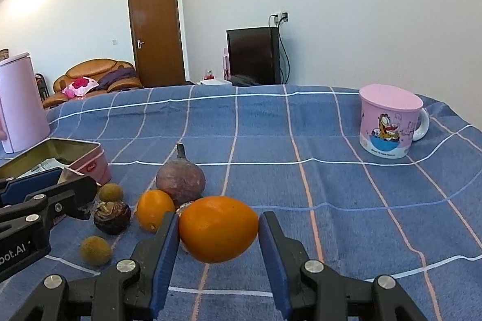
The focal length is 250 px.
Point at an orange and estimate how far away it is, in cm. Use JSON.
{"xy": [217, 228], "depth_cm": 11.0}
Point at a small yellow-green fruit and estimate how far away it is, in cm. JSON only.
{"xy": [95, 250], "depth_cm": 17.5}
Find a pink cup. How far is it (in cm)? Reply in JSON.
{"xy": [392, 110], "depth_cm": 26.5}
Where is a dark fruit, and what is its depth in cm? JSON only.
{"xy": [181, 178], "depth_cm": 23.5}
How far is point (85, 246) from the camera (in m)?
0.176
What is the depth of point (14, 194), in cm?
13.0
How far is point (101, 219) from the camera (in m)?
0.213
